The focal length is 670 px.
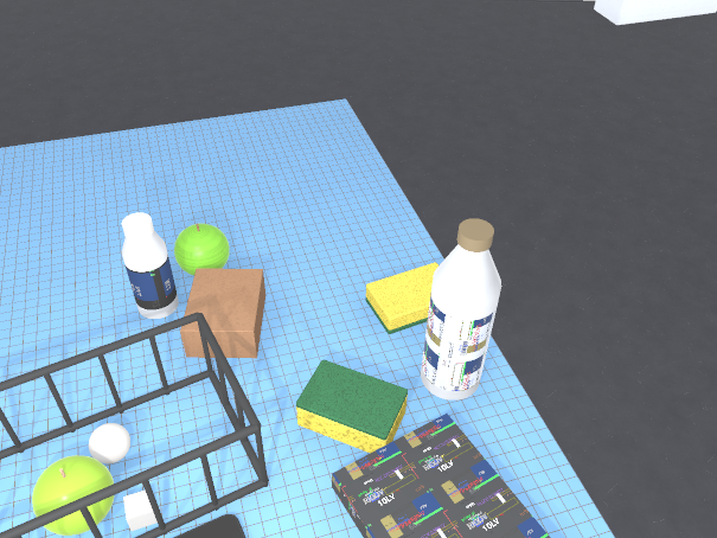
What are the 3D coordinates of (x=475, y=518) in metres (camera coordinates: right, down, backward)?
(0.099, 0.211, -0.570)

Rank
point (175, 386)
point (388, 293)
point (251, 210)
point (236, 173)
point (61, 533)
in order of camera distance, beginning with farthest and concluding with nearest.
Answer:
1. point (236, 173)
2. point (251, 210)
3. point (388, 293)
4. point (175, 386)
5. point (61, 533)

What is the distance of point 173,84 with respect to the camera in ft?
8.698

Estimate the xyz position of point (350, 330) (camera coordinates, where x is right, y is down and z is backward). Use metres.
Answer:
(-0.009, 0.069, -0.756)

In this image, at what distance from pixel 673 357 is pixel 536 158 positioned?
894 millimetres

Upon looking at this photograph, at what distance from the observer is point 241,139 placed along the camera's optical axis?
1.043m

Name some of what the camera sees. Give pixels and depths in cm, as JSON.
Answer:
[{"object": "bottle", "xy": [461, 314], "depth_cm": 60.3}, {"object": "block", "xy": [139, 511], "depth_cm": 57.0}, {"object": "ball", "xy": [109, 443], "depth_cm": 60.5}]

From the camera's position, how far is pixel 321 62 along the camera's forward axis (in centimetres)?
281.7

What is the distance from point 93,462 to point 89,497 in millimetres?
75

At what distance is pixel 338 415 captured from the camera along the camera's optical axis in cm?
62.8

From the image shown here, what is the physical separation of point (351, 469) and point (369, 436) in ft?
0.117

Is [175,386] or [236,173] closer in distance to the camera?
[175,386]

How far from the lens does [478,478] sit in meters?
0.598

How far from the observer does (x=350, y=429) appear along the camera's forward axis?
627 millimetres

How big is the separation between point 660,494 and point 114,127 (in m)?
2.059

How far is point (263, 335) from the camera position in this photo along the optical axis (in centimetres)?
74.7

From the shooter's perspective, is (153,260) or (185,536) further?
(153,260)

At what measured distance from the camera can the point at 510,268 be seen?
1.900 meters
